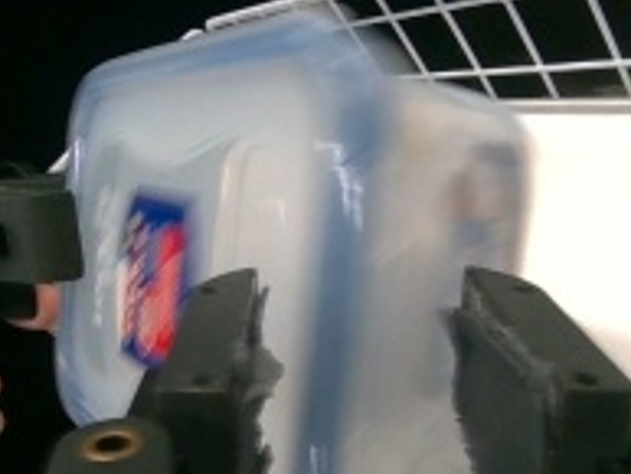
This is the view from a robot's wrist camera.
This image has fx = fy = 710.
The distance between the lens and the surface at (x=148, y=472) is 2.4 inches.
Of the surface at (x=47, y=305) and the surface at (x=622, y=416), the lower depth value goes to the surface at (x=622, y=416).
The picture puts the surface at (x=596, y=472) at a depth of 3.0 inches.
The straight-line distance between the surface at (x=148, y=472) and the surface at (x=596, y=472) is 1.9 inches.
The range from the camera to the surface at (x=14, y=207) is 7.1 inches.
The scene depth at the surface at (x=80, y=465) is 2.4 inches.
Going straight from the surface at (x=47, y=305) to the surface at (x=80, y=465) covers 7.8 inches.
